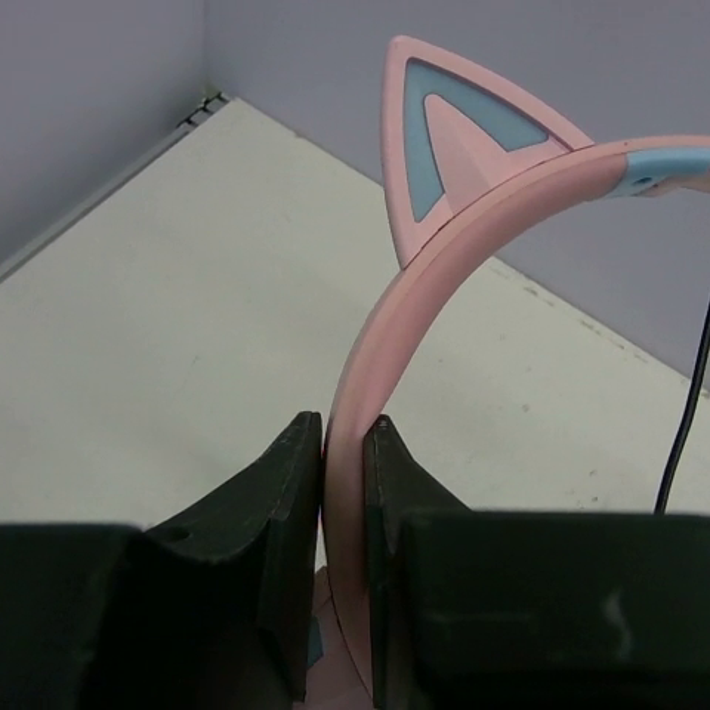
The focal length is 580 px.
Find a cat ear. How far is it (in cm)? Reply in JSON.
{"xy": [460, 129], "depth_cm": 13.0}
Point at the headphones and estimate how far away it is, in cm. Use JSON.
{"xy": [484, 161], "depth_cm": 13.0}
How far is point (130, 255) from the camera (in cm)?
54.5
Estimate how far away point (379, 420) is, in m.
0.134
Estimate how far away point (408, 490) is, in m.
0.092
